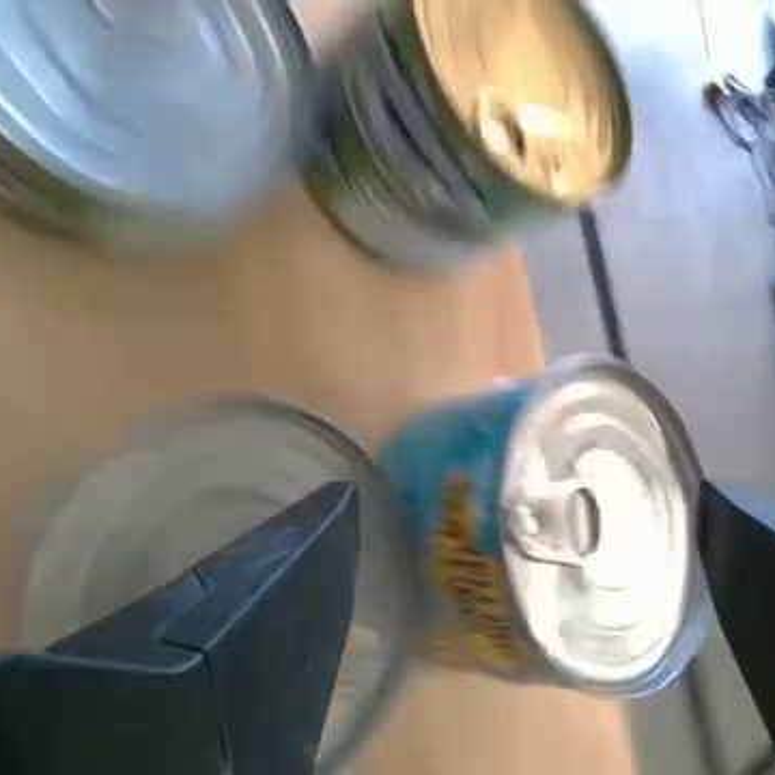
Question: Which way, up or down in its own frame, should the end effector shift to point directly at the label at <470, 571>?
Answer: down

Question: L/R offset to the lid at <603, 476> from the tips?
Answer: right: 23 mm

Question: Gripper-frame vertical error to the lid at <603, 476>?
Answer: down: 27 mm

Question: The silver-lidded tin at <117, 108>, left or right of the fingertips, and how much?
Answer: left: 94 mm

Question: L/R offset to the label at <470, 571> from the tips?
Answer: left: 11 mm

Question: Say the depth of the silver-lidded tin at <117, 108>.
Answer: 162 mm

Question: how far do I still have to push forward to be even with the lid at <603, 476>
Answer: 63 mm

